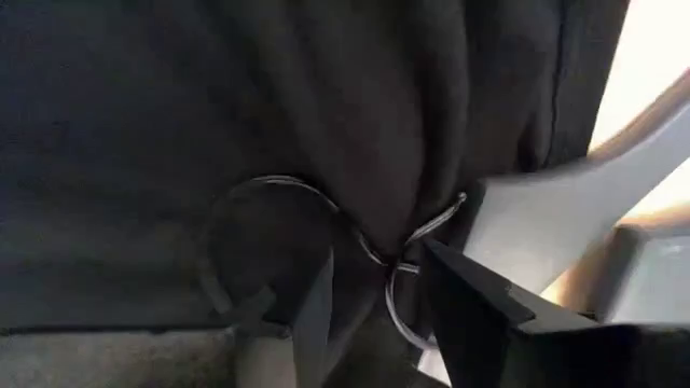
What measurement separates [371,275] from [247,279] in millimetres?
48

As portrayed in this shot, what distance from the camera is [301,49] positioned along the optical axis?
0.396ft

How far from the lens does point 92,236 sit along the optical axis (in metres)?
0.124

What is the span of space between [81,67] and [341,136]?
8.9cm

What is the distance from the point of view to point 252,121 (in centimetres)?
12.6

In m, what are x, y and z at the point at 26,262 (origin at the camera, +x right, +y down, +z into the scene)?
(-0.114, 0.023, 0.123)

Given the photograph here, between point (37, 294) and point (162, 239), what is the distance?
5.0 centimetres

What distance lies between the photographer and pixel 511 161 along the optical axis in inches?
5.43

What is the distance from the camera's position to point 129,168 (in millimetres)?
122

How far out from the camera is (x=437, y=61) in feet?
0.418

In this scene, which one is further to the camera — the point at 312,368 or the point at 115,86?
the point at 115,86

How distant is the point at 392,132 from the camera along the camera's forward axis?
13.2 cm

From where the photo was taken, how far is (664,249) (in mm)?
138

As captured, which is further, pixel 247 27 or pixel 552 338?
pixel 247 27

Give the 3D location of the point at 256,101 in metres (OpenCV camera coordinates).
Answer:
(-0.033, -0.034, 0.124)

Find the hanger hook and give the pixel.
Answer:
(315, 191)

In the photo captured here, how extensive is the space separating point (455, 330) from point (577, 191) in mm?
93

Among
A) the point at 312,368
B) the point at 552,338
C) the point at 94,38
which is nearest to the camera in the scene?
the point at 552,338
